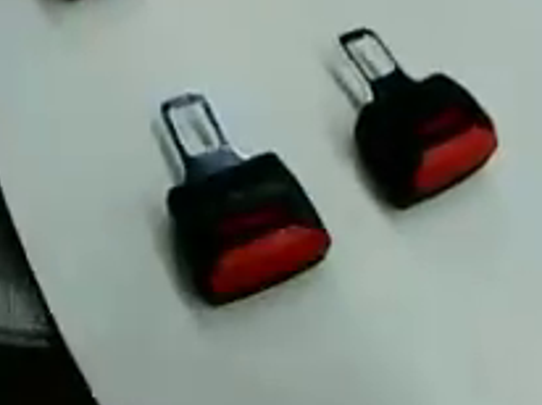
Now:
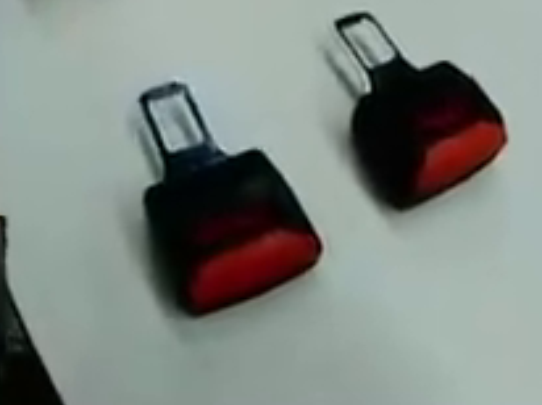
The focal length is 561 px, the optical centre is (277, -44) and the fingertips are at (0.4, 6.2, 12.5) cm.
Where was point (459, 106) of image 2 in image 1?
[453, 113]
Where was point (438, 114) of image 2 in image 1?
[434, 121]
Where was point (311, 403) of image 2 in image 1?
[322, 388]
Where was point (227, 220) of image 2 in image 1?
[243, 218]
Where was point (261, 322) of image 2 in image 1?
[276, 311]
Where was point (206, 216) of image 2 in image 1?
[224, 215]
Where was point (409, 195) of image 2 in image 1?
[408, 195]
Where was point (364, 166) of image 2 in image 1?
[367, 169]
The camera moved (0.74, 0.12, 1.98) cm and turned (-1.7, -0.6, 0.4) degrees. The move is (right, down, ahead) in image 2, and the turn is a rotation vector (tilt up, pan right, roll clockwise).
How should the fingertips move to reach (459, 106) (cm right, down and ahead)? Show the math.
In image 1: (453, 113)
Lens distortion: too large to triangulate
Estimated depth ≈ 19.8 cm
Right of the camera ≈ 6.8 cm
Down from the camera ≈ 5.7 cm
Offset = (right, down, depth) − fingertips = (6.8, 5.7, 19.8) − (0.4, 6.2, 12.5) = (6.4, -0.5, 7.3) cm
Between the fingers? no
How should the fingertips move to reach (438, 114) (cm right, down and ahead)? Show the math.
In image 1: (434, 121)
Lens distortion: too large to triangulate
Estimated depth ≈ 19.5 cm
Right of the camera ≈ 5.9 cm
Down from the camera ≈ 5.8 cm
Offset = (right, down, depth) − fingertips = (5.9, 5.8, 19.5) − (0.4, 6.2, 12.5) = (5.5, -0.4, 7.0) cm
Between the fingers? no
